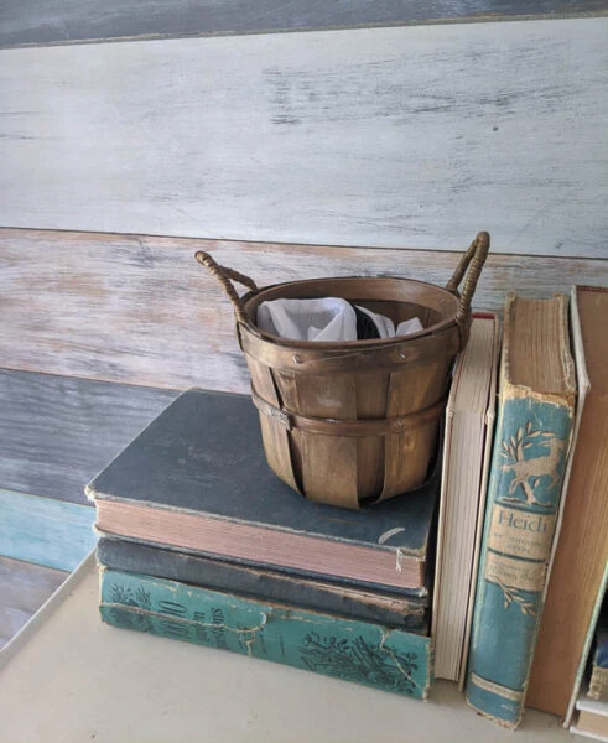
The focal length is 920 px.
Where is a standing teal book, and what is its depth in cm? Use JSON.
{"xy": [523, 502], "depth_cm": 48.5}
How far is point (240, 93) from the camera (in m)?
0.636
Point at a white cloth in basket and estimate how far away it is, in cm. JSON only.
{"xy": [325, 320], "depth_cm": 59.2}
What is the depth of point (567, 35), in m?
0.562
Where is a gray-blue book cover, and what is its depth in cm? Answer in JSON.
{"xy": [250, 503], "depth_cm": 57.2}
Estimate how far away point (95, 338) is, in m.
0.769
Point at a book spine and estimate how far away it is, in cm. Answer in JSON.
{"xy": [269, 632], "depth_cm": 56.6}
